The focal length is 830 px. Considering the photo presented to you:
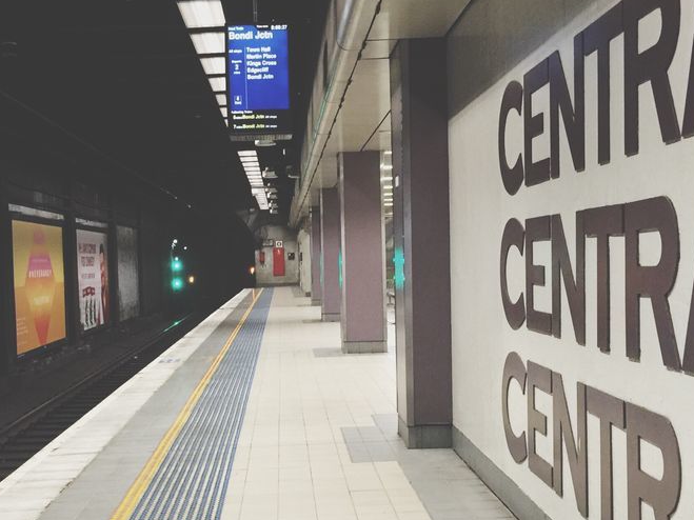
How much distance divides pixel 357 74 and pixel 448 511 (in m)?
4.48

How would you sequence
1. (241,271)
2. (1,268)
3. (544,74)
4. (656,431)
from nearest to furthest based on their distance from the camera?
(656,431) < (544,74) < (1,268) < (241,271)

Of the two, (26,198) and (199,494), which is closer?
(199,494)

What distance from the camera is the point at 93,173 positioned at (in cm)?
1905

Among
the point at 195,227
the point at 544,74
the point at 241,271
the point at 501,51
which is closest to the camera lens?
the point at 544,74

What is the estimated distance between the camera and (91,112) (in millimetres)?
14685

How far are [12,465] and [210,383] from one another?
3.77 meters

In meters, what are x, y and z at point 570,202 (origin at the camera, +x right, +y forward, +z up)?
(1.11, 4.37, 0.28)

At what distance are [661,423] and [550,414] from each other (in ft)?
4.67

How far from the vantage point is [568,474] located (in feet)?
14.3

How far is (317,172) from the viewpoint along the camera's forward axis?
1633 centimetres

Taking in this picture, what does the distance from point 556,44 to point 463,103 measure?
6.93ft

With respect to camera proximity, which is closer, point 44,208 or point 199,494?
point 199,494

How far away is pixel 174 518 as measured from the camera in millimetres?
5292

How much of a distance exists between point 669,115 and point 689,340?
82cm

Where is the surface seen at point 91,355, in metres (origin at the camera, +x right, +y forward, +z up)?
(-5.62, 17.61, -2.09)

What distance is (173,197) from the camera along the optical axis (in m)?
31.0

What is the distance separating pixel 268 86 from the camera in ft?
30.2

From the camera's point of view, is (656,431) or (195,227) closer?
(656,431)

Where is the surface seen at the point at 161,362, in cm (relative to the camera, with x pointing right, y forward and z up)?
(-325, 1418, -180)

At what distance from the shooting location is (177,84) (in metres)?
13.8

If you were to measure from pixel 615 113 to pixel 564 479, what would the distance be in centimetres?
189

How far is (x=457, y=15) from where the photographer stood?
6.58 meters
